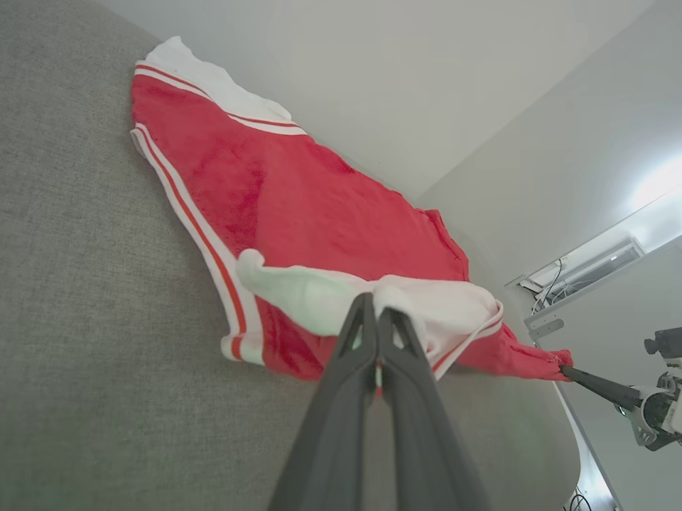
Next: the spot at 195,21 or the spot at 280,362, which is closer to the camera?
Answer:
the spot at 280,362
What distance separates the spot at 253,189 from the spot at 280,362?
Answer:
137 mm
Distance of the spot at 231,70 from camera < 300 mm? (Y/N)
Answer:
N
